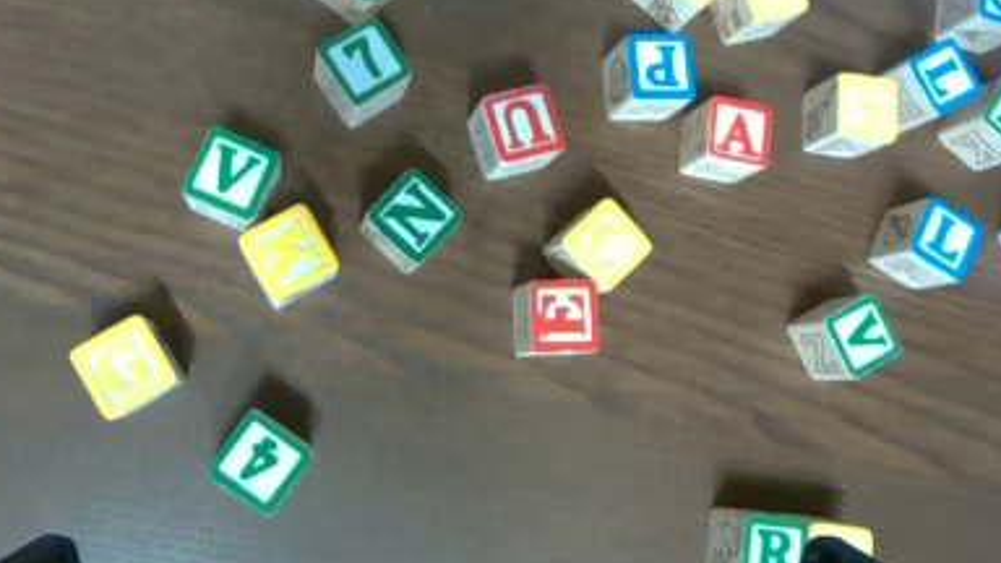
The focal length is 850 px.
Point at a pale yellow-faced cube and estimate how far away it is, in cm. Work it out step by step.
Pixel: (600, 246)
Edges: (573, 272), (631, 220)
Size in the image = sqrt((631 - 573)^2 + (272 - 220)^2) = 78 px
Actual size ≈ 3.4 cm
Depth = focal length * actual size / size in the image = 850 * 3.4 / 78 = 37.1 cm
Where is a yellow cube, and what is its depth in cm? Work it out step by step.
Pixel: (126, 366)
Edges: (89, 387), (162, 346)
Size in the image = sqrt((162 - 89)^2 + (387 - 346)^2) = 84 px
Actual size ≈ 3.0 cm
Depth = focal length * actual size / size in the image = 850 * 3.0 / 84 = 30.4 cm
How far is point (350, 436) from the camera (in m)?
0.360
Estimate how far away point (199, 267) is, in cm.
35.7
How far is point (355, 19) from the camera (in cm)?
37.3
